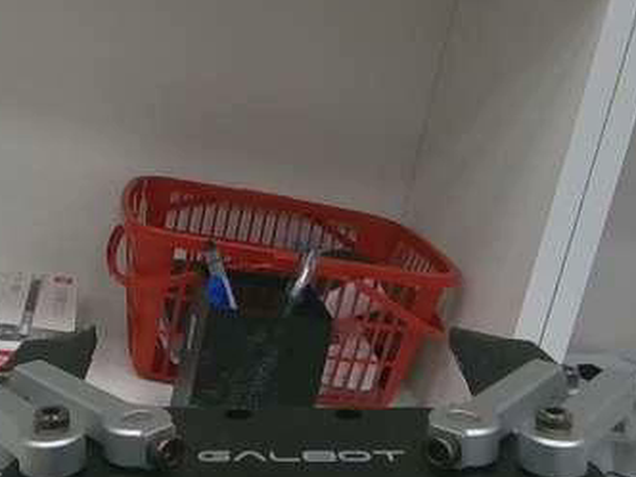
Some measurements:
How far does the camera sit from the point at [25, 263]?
It's 603 millimetres away.

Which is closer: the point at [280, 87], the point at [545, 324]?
The point at [545, 324] is closer to the camera.

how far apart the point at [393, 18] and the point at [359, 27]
Estimated: 29 millimetres.

